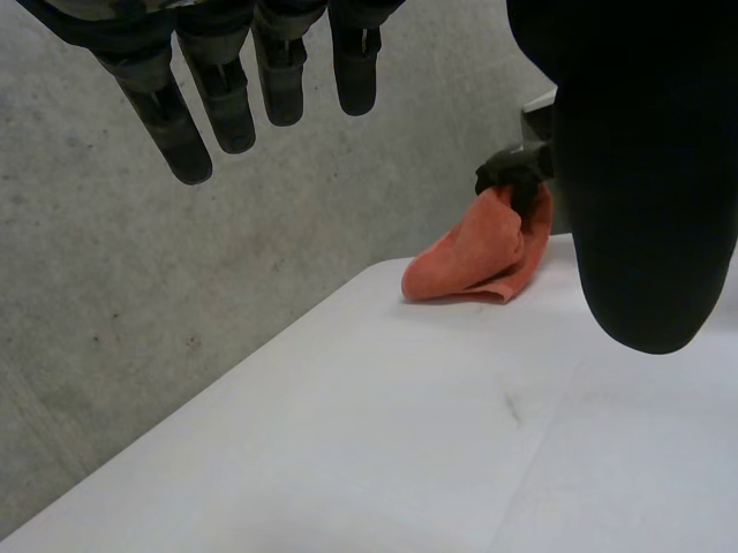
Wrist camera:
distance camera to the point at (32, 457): 56 centimeters
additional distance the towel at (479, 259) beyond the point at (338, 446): 18 centimeters
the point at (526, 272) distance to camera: 61 centimeters
